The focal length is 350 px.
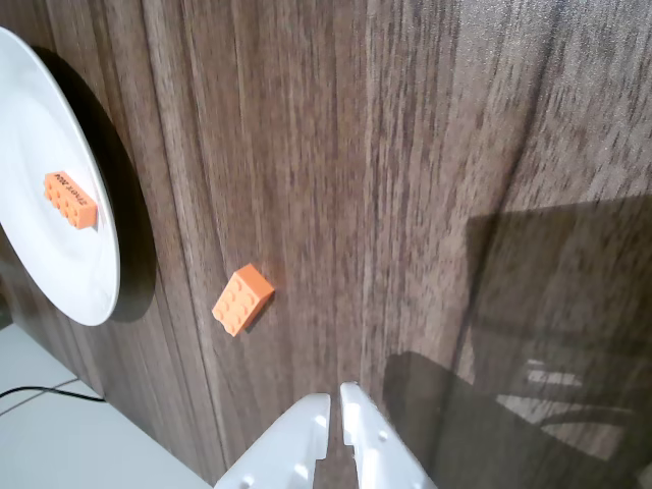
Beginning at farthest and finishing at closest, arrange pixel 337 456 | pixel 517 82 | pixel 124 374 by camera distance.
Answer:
pixel 124 374 > pixel 337 456 > pixel 517 82

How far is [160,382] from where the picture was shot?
0.920ft

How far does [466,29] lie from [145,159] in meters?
0.15

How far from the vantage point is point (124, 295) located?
0.854ft

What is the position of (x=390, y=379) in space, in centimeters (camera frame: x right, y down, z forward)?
(3.7, 4.4, 14.0)

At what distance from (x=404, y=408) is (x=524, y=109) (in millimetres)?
110

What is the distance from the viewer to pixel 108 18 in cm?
16.2

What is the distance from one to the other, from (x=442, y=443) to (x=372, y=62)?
0.14 metres

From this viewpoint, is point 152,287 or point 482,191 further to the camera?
point 152,287

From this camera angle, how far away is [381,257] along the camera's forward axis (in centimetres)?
12.3

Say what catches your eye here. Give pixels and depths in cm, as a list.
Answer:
- plate [41,121]: 22.4 cm

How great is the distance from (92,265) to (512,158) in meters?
0.25

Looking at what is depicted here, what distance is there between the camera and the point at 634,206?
0.261ft

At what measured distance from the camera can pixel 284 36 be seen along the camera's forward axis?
11.5cm

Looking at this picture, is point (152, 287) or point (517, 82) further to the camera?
point (152, 287)

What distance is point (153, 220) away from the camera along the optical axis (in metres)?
0.20

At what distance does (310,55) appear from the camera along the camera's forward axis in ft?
0.37

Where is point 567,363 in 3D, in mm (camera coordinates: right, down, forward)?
(76, 27, 100)
